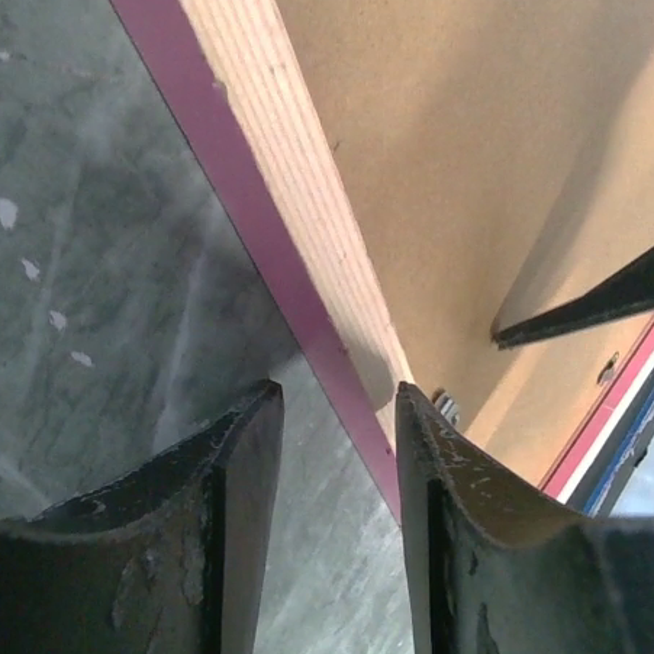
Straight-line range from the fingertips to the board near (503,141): 84 mm.
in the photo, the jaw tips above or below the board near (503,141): Below.
